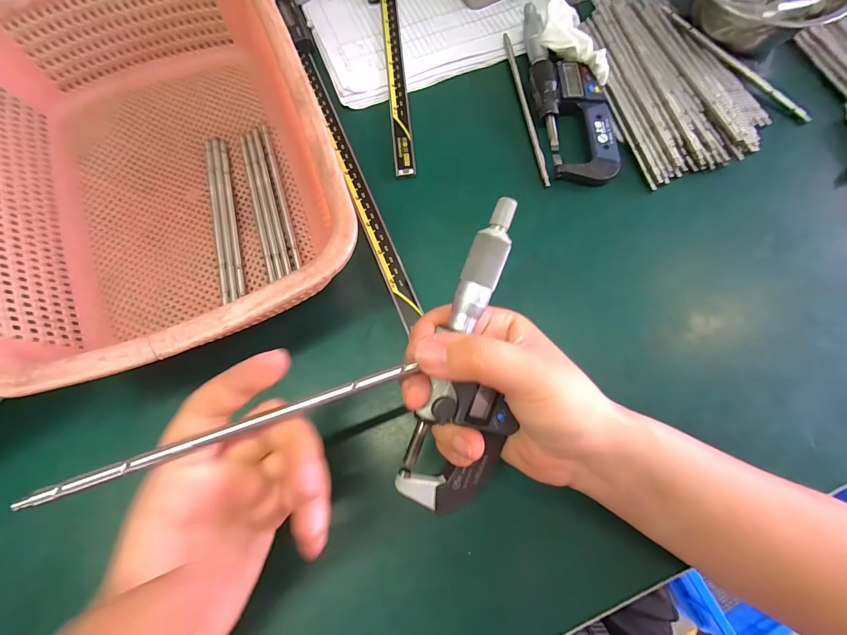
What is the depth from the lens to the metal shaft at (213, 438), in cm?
16.1
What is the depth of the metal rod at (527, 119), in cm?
32.6
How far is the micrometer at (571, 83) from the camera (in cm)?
32.2
